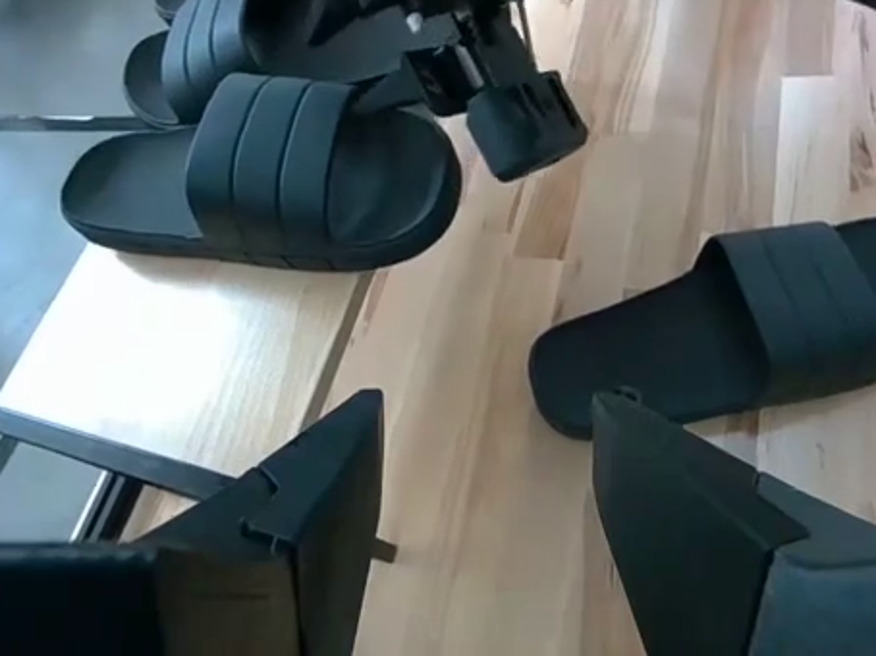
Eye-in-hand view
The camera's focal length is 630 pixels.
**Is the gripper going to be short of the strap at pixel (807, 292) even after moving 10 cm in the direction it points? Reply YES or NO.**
YES

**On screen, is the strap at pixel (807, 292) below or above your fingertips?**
above

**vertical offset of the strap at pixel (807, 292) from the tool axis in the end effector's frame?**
4.8 cm down

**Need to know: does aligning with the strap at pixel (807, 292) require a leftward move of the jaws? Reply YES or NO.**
NO

